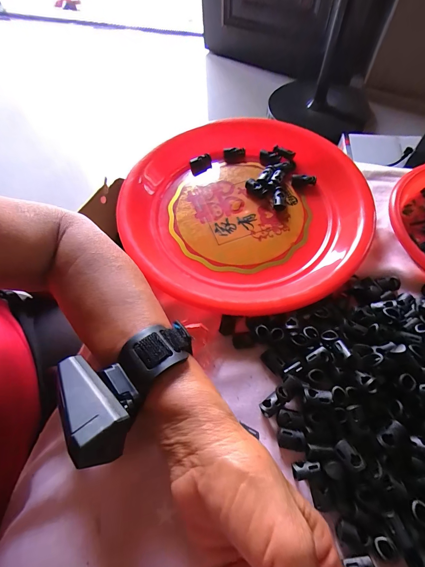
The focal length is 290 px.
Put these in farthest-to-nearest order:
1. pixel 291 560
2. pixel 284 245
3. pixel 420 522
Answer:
1. pixel 284 245
2. pixel 420 522
3. pixel 291 560

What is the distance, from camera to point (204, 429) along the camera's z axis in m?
0.173

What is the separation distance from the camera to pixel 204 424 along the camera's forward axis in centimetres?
17.4

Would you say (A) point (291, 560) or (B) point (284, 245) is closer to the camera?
(A) point (291, 560)

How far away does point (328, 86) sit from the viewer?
3.501 feet

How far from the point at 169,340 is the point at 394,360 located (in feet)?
0.552

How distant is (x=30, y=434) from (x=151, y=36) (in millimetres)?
1983

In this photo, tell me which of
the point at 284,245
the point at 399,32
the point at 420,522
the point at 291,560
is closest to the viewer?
the point at 291,560

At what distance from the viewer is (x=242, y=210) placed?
32.5cm

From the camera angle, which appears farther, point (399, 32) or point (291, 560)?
point (399, 32)

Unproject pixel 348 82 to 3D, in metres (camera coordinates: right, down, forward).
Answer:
(0.556, -0.821, 1.186)

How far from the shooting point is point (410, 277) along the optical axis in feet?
0.910

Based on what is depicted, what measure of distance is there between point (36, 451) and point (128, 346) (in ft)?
0.398

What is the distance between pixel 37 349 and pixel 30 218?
5.81 inches

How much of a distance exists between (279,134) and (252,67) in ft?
4.289

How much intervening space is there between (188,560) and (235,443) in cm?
10.1

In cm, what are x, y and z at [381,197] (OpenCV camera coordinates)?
(19.3, -9.8, 33.1)

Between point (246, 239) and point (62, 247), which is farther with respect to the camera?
point (246, 239)

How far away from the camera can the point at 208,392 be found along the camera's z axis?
0.187 meters

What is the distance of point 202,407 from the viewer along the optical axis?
7.08 inches

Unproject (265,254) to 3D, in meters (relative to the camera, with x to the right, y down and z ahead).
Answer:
(0.055, -0.030, 0.299)

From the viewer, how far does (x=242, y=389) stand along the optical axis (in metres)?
0.241

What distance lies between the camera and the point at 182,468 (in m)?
0.173
